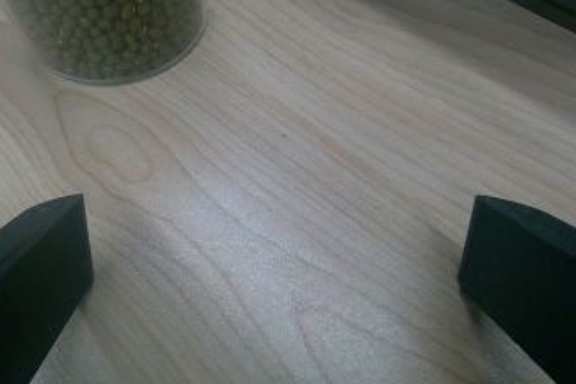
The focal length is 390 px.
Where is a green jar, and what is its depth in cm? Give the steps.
Pixel: (111, 22)
Opposite edges: (22, 26), (203, 26)
Apparent size = 203 − 22 = 181 px
True size ≈ 5.2 cm
Depth = focal length × true size ÷ apparent size = 390 × 5.2 ÷ 181 = 11.2 cm
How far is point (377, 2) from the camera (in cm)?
13.3
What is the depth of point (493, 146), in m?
0.11
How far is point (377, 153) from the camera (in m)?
0.11
